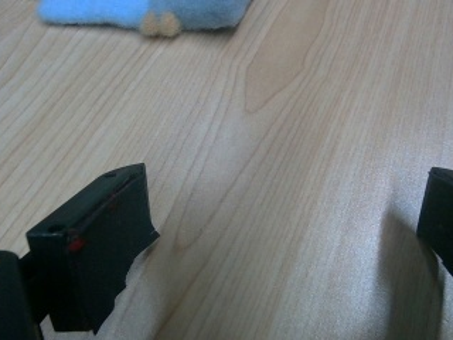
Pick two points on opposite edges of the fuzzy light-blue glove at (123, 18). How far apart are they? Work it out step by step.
True size: about 10.1 cm
Edge pixels: (40, 18), (241, 18)
Size in pixels = 241 - 40 = 201 px
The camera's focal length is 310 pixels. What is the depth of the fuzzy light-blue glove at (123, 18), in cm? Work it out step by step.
Distance = focal length * true size / size in pixels = 310 * 10.1 / 201 = 15.6 cm
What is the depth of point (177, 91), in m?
0.131
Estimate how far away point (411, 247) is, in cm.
9.8
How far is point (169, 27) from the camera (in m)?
0.144
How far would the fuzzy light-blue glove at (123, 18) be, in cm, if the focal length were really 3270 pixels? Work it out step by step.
Distance = focal length * true size / size in pixels = 3270 * 10.1 / 201 = 164.3 cm
